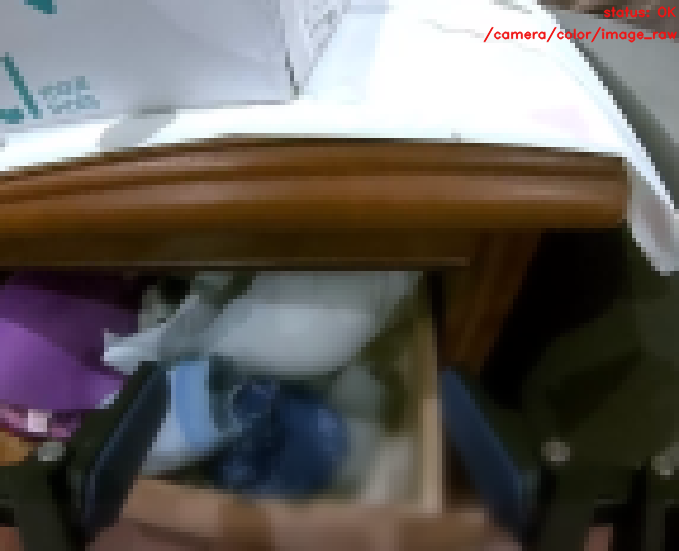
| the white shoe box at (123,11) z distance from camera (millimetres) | 104 |
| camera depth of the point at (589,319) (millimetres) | 286 |
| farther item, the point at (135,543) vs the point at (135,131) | point at (135,543) |
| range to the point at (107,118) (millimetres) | 141 |
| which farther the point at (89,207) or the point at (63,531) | point at (89,207) |
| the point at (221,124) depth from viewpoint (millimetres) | 124 |
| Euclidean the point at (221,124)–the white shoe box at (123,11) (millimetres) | 56 |
